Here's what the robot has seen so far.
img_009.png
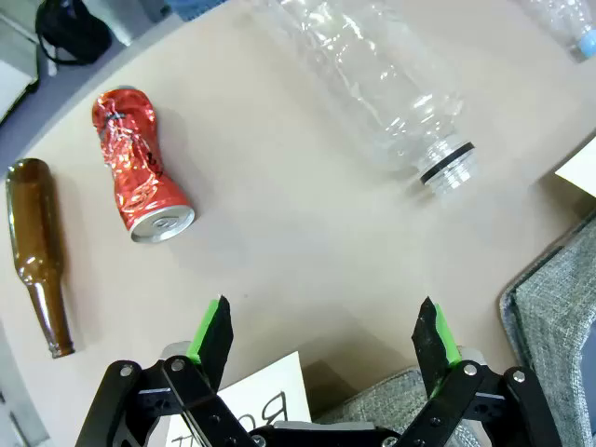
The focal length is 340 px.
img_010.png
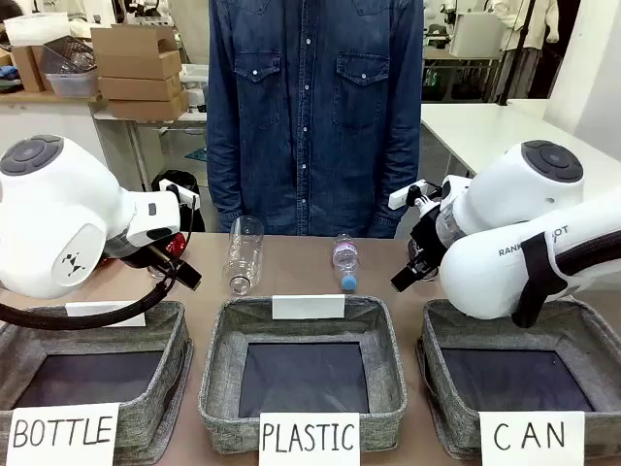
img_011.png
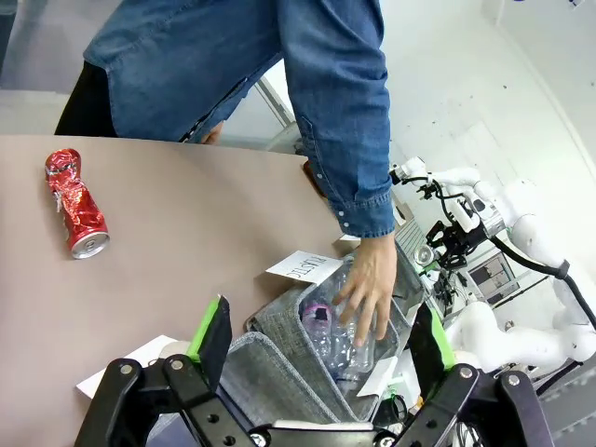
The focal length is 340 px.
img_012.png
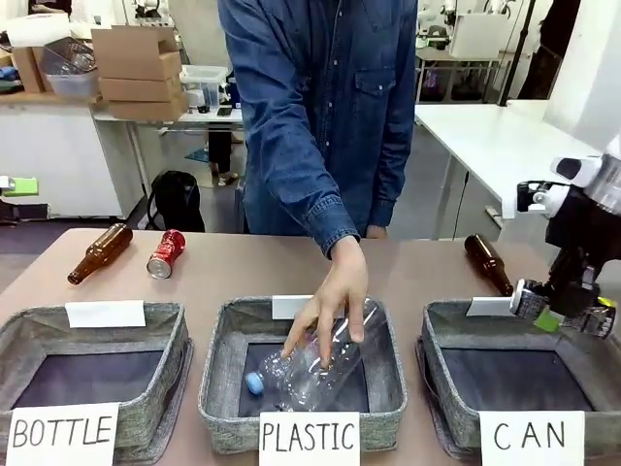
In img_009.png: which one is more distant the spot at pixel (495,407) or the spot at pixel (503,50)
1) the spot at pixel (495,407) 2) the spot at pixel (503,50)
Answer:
2) the spot at pixel (503,50)
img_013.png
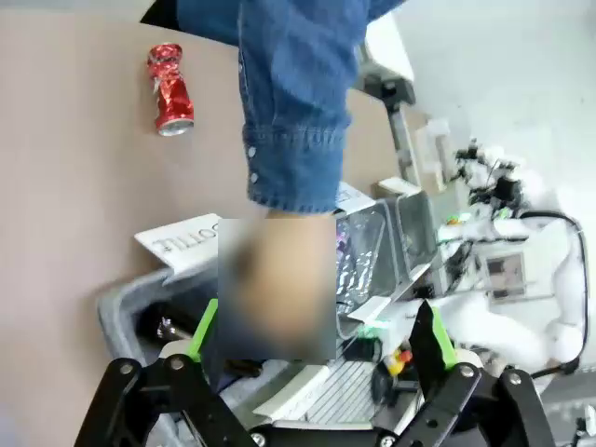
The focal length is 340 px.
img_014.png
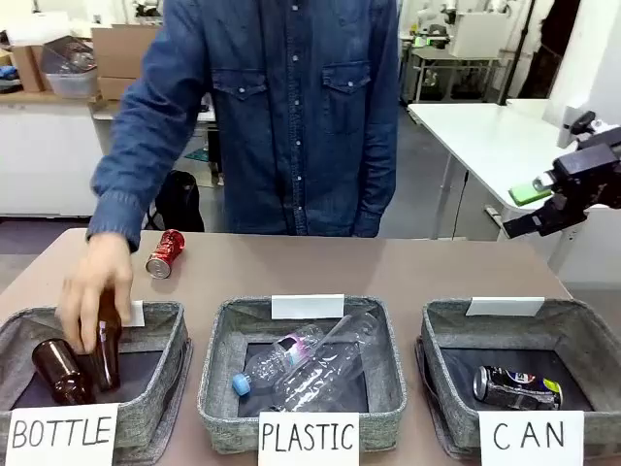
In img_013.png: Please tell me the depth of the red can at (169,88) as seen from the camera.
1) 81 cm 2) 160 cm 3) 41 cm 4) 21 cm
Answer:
3) 41 cm
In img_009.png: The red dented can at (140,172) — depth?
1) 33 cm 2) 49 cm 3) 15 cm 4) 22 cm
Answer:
4) 22 cm
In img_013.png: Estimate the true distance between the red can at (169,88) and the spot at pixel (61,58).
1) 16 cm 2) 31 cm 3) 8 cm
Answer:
1) 16 cm
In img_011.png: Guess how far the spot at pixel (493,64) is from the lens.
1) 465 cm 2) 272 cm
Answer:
2) 272 cm
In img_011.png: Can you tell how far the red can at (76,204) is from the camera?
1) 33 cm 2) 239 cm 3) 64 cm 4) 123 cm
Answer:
1) 33 cm
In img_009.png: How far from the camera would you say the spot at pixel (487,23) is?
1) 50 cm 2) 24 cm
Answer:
2) 24 cm
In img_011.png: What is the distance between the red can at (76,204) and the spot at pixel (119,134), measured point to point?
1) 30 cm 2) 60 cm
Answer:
1) 30 cm
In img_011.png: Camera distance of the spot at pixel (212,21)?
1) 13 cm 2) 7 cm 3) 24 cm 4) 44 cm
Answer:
4) 44 cm
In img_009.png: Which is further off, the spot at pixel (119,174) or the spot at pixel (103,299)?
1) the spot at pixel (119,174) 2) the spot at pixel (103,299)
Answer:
2) the spot at pixel (103,299)
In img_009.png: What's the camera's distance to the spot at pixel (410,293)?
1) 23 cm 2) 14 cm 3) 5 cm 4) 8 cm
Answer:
1) 23 cm
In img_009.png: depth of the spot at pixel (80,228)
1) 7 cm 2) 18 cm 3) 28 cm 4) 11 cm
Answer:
3) 28 cm
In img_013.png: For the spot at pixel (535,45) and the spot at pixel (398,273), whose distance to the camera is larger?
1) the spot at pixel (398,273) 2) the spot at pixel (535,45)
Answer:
2) the spot at pixel (535,45)
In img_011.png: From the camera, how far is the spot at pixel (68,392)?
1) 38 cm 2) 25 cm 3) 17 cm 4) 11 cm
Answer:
2) 25 cm
